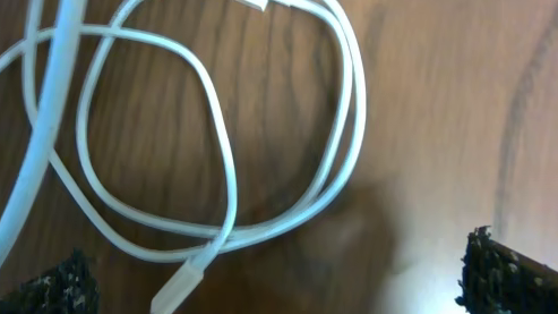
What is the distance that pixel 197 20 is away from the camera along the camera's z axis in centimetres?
13.6

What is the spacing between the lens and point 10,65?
0.132 m

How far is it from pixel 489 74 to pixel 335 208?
0.075 m

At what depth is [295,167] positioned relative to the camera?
0.127m

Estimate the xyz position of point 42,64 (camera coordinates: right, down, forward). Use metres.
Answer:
(-0.087, -0.034, 0.131)

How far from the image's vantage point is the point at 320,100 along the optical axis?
131 mm

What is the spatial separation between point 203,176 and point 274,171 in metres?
0.025

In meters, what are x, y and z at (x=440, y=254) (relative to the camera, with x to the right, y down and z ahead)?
(0.054, 0.032, 0.123)

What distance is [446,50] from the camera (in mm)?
135

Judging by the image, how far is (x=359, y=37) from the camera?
13.5cm

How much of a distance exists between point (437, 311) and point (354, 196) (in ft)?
0.147

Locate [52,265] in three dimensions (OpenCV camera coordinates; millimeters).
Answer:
(-76, 36, 121)

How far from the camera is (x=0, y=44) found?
133mm

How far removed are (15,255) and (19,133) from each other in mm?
42

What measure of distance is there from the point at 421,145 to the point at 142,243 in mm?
101

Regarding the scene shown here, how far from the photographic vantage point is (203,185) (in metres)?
0.126

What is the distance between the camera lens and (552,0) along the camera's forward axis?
0.138 meters
